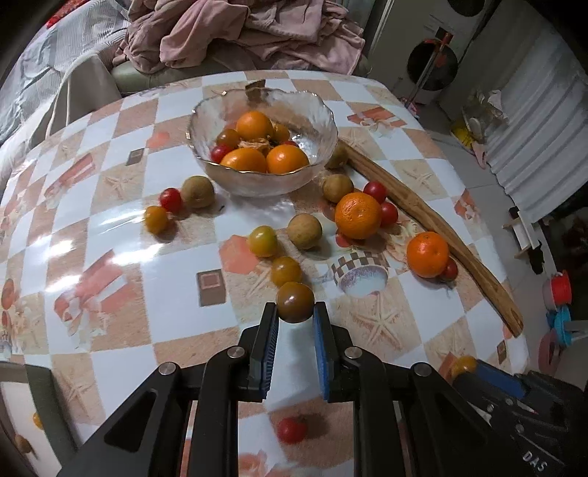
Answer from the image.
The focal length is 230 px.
Prompt: I'd like the distance from the camera to the spot at pixel (x=227, y=115).
Response: Roughly 18.5cm from the viewpoint.

Prompt: Report the depth value at the spot at pixel (x=143, y=373).
Response: It's about 11.5cm away.

Prompt: what is distance of the spot at pixel (x=157, y=193) to the camera
Response: The depth is 17.3cm.

Prompt: The spot at pixel (x=259, y=382) is how far from the camera?
Response: I'd estimate 6.7cm.

Prompt: Give an estimate of the distance between the spot at pixel (x=157, y=193) and the spot at pixel (x=143, y=373).
Response: roughly 15.1cm

Prompt: Ranking the spot at pixel (x=360, y=307) and the spot at pixel (x=301, y=106) by distance from the camera, which comes out farther?
Response: The spot at pixel (x=301, y=106) is deeper.

Prompt: Tell me the distance from the viewpoint to the spot at pixel (x=451, y=378).
Response: The depth is 14.0cm.

